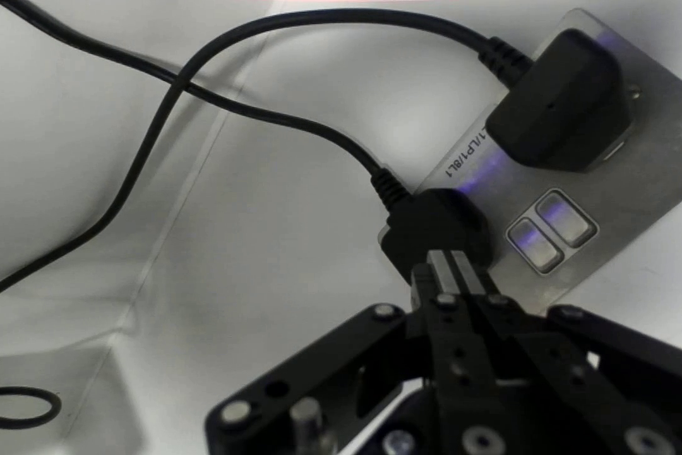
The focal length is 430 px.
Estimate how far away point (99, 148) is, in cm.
28.9
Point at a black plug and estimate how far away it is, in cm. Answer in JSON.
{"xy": [436, 222], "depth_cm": 20.3}
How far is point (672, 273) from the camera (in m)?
0.17
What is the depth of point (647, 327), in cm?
17.4
